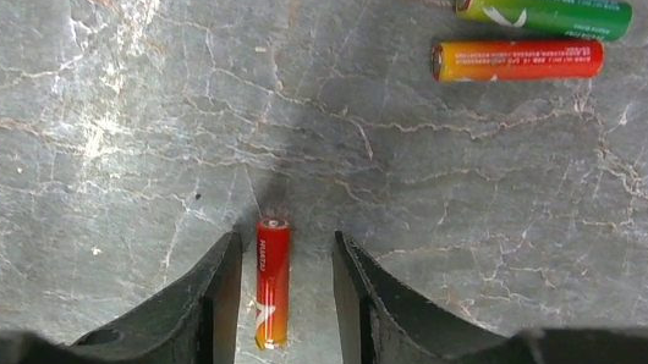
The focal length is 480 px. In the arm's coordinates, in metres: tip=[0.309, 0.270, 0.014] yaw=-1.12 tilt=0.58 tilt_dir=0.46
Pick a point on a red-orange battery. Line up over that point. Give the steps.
Red-orange battery: pixel (272, 229)
Going straight down, the gripper lands at: (285, 242)
Error right in the picture ≈ -0.004 m
Error up in the picture ≈ 0.005 m
Picture right, in the arm's axes = (cos(yaw), sin(yaw)) = (cos(-1.12), sin(-1.12)) = (0.436, -0.900)
Picture up, in the arm's axes = (-sin(yaw), cos(yaw)) = (0.900, 0.436)
Move = error right * picture right + error up * picture up = -0.004 * (0.436, -0.900) + 0.005 * (0.900, 0.436) = (0.003, 0.006) m
New position = tip + move = (0.309, 0.270) + (0.003, 0.006) = (0.312, 0.276) m
Length of the move = sqrt(0.003^2 + 0.006^2) = 0.007 m
Lined up already (within 0.02 m)? 0.007 < 0.02, so yes
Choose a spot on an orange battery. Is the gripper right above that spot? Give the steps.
Orange battery: pixel (494, 60)
Going straight down, the gripper lands at: (285, 242)
Error right in the picture ≈ 0.055 m
Error up in the picture ≈ 0.056 m
Picture right, in the arm's axes = (cos(yaw), sin(yaw)) = (cos(-1.12), sin(-1.12)) = (0.436, -0.900)
Picture up, in the arm's axes = (-sin(yaw), cos(yaw)) = (0.900, 0.436)
Move = error right * picture right + error up * picture up = 0.055 * (0.436, -0.900) + 0.056 * (0.900, 0.436) = (0.074, -0.025) m
New position = tip + move = (0.309, 0.270) + (0.074, -0.025) = (0.383, 0.245) m
Length of the move = sqrt(0.074^2 + (-0.025)^2) = 0.078 m
Lined up (within 0.02 m)? 0.078 >= 0.02, so no
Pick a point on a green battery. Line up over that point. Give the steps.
Green battery: pixel (548, 11)
Going straight down, the gripper lands at: (285, 242)
Error right in the picture ≈ 0.067 m
Error up in the picture ≈ 0.068 m
Picture right, in the arm's axes = (cos(yaw), sin(yaw)) = (cos(-1.12), sin(-1.12)) = (0.436, -0.900)
Picture up, in the arm's axes = (-sin(yaw), cos(yaw)) = (0.900, 0.436)
Move = error right * picture right + error up * picture up = 0.067 * (0.436, -0.900) + 0.068 * (0.900, 0.436) = (0.090, -0.031) m
New position = tip + move = (0.309, 0.270) + (0.090, -0.031) = (0.399, 0.239) m
Length of the move = sqrt(0.090^2 + (-0.031)^2) = 0.095 m
Lined up already (within 0.02 m)? 0.095 >= 0.02, so no
